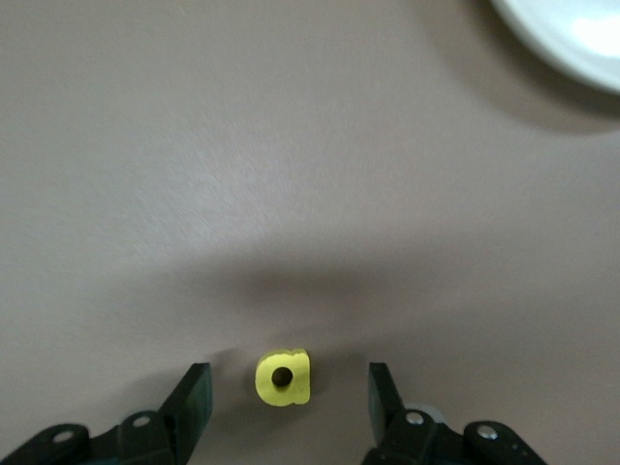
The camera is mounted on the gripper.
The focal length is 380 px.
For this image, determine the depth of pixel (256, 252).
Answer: 17.9 centimetres
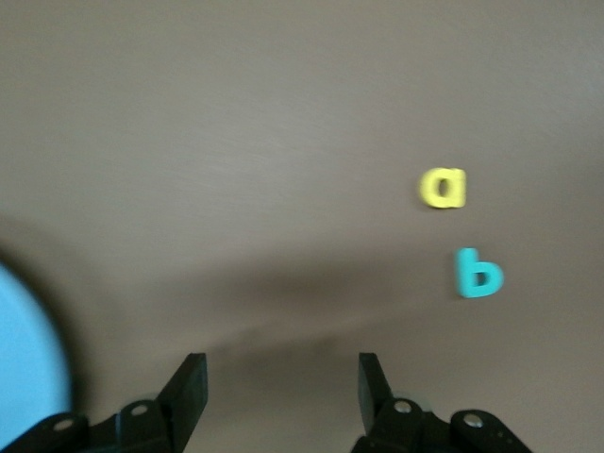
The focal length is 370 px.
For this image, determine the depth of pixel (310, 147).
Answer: 22.6 centimetres
